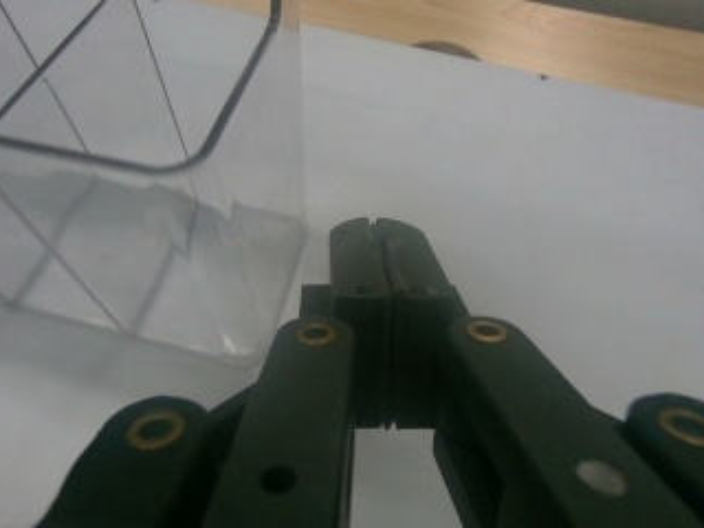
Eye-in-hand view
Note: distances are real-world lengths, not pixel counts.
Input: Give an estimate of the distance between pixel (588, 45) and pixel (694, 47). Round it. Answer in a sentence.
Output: The distance is about 0.06 metres.
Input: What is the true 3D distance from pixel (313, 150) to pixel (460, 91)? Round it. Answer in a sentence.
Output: I'd say 0.08 metres.
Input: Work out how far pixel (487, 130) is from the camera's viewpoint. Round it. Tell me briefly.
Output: Roughly 0.21 metres from the viewpoint.
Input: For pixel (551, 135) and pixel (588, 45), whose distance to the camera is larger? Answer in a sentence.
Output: Pixel (588, 45) is more distant.
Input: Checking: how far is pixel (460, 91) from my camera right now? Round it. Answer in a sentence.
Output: Pixel (460, 91) sits about 0.22 metres away.
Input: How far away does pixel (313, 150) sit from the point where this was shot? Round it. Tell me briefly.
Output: About 0.20 metres from the camera.
